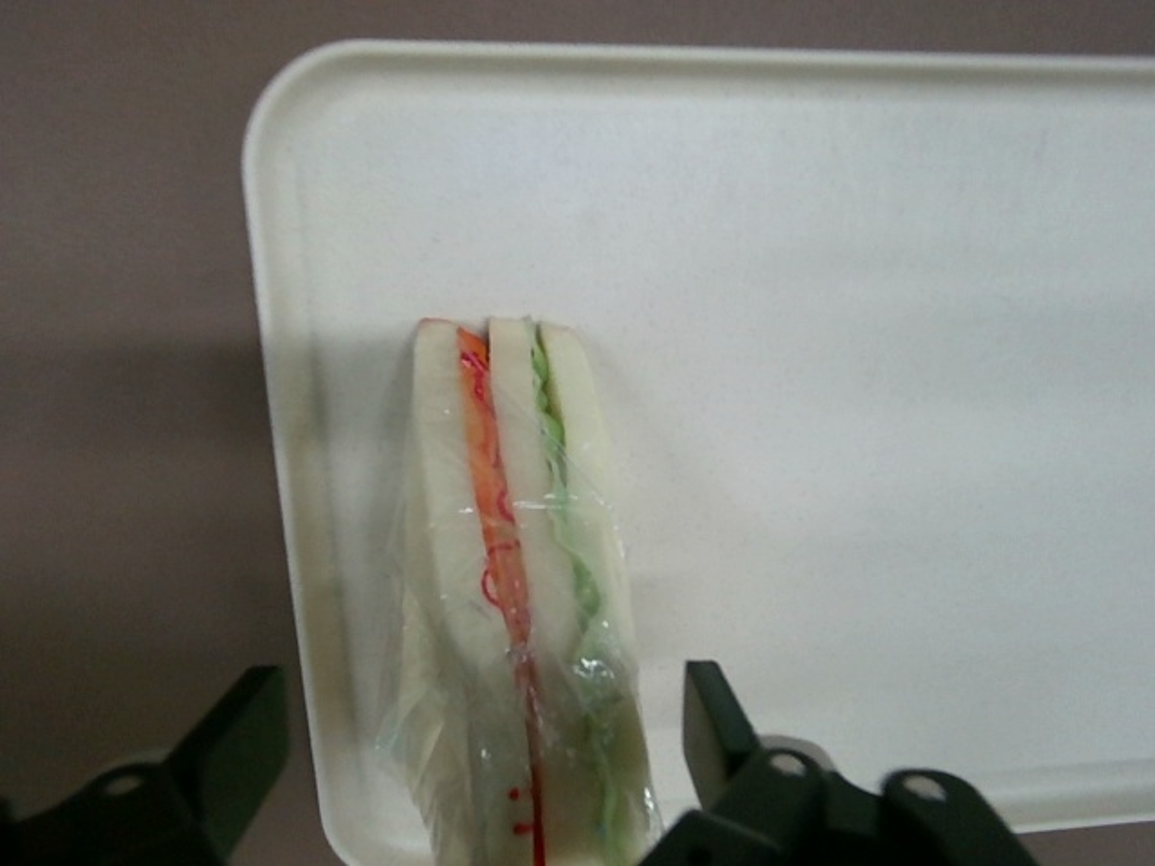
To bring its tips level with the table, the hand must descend 7.1 centimeters.
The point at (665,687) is 0.0 centimeters above the table.
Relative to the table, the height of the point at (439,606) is 7.0 centimeters.
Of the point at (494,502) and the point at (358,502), the point at (494,502) is higher.
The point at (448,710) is 8.0 centimeters above the table.
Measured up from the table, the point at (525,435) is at 3.8 centimeters.
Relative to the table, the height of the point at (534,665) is 8.3 centimeters.
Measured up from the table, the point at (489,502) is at 5.4 centimeters.
